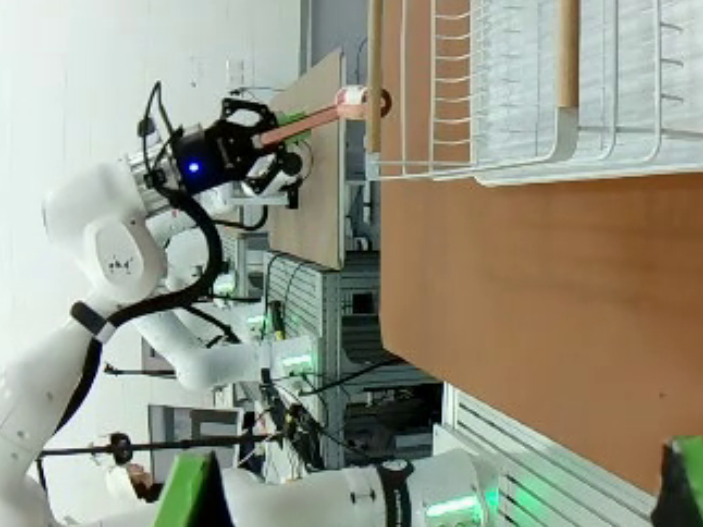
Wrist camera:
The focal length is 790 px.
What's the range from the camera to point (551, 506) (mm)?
Close to 929 millimeters.
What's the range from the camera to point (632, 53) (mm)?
Close to 601 millimeters.
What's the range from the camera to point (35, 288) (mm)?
Close to 3924 millimeters.
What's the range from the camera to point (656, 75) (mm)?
Close to 522 millimeters.
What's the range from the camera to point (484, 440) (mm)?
Close to 1110 millimeters.
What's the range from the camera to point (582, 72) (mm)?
Close to 676 millimeters.
